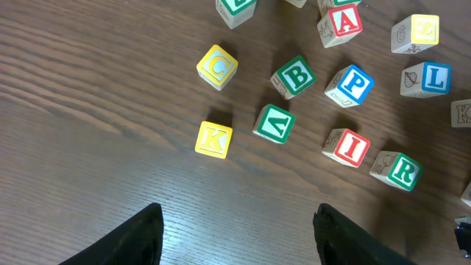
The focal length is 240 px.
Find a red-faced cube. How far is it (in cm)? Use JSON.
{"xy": [346, 147], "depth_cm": 23.5}
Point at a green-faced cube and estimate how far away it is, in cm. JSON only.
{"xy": [275, 121], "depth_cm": 23.0}
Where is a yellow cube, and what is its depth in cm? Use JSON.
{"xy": [215, 135], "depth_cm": 22.6}
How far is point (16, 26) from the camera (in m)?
0.244
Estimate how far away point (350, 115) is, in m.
0.266
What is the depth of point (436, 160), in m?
0.273
